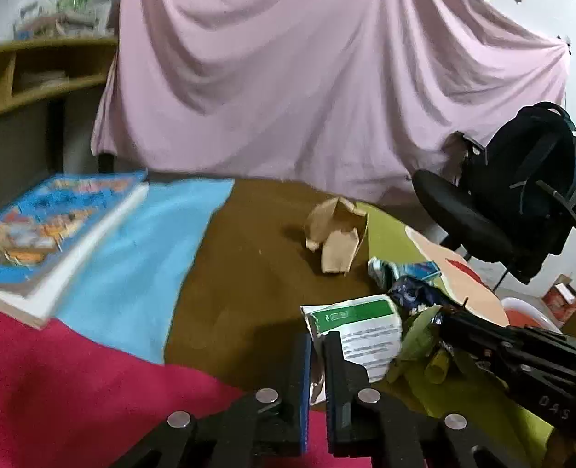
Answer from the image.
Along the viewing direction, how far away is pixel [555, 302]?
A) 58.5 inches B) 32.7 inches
A
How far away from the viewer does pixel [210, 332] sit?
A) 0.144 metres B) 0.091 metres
A
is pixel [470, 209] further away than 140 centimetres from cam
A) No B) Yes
A
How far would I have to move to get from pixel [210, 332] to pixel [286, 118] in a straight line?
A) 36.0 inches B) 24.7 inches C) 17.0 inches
A
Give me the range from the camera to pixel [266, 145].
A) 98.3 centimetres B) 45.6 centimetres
A
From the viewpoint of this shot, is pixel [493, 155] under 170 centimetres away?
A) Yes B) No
A
